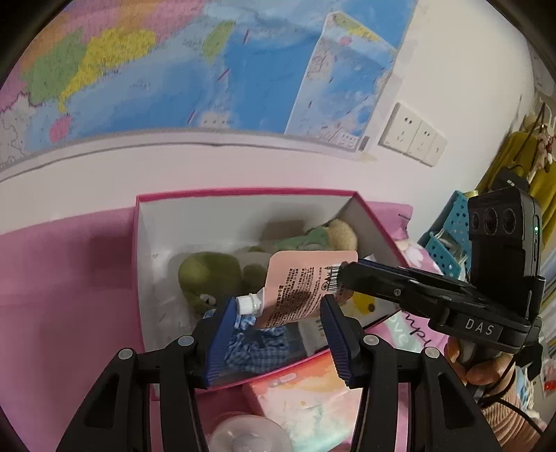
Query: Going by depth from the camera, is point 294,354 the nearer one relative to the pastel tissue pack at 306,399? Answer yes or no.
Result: no
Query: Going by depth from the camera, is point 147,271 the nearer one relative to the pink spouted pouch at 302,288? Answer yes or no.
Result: no
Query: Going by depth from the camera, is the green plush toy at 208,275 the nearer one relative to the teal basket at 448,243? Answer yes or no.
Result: yes
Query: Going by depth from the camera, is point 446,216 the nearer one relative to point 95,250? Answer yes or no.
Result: no
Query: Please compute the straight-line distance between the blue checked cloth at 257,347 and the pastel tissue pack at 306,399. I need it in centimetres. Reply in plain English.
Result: A straight line from the blue checked cloth at 257,347 to the pastel tissue pack at 306,399 would be 6.6cm long.
